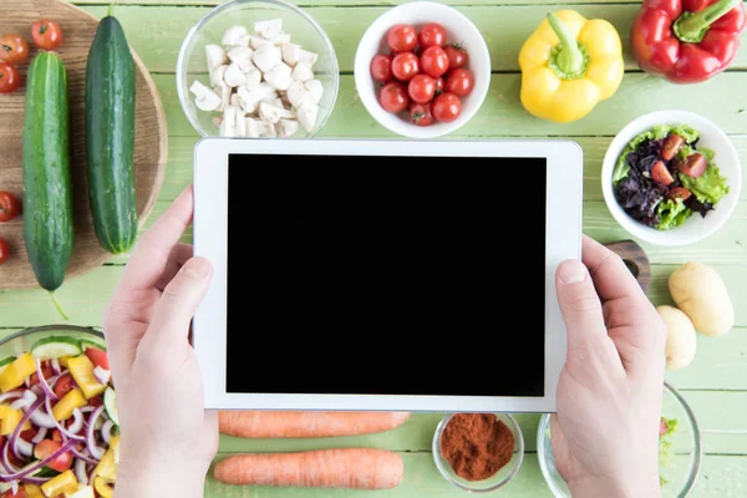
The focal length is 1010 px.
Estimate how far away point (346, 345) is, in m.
0.68
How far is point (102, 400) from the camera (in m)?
0.82
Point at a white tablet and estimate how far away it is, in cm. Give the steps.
Position in the image: (384, 273)
Edge pixels: (212, 284), (578, 254)
Apparent span = sqrt((578 - 212)^2 + (284 - 254)^2) = 367 px
True span: about 24.5 cm
Depth = focal length * true span / apparent span = 1010 * 24.5 / 367 = 67.4 cm
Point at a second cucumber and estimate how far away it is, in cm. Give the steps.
Position in the image: (111, 136)
Edge pixels: (108, 16), (113, 253)
Apparent span = sqrt((113 - 108)^2 + (253 - 16)^2) = 237 px
True span: about 18.6 cm
Depth = focal length * true span / apparent span = 1010 * 18.6 / 237 = 79.3 cm
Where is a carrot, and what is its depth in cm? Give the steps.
Position in the image: (306, 423)
Edge pixels: (222, 423), (408, 416)
Apparent span = sqrt((408 - 222)^2 + (423 - 416)^2) = 186 px
True span: about 15.6 cm
Depth = focal length * true span / apparent span = 1010 * 15.6 / 186 = 84.7 cm
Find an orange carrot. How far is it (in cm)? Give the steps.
Position in the image: (315, 468)
Edge pixels: (213, 468), (402, 468)
Apparent span = 402 - 213 = 189 px
True span: about 15.7 cm
Depth = focal length * true span / apparent span = 1010 * 15.7 / 189 = 83.9 cm
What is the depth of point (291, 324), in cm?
67.5
